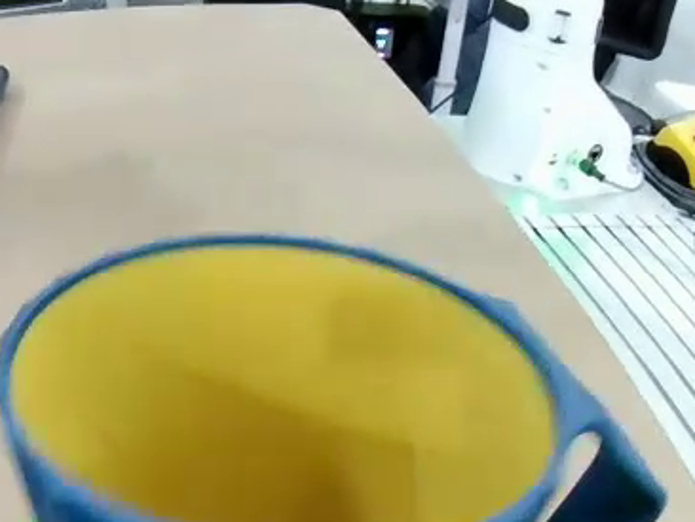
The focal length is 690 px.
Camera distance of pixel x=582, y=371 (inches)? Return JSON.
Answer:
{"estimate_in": 11.0}
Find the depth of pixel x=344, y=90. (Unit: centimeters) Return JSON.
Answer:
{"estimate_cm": 53.1}
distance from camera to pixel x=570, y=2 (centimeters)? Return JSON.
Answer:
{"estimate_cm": 62.1}
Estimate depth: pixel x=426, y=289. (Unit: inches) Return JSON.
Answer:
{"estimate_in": 4.5}
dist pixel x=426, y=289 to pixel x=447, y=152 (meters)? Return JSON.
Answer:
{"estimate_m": 0.345}
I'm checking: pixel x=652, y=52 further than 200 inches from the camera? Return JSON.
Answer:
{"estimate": false}
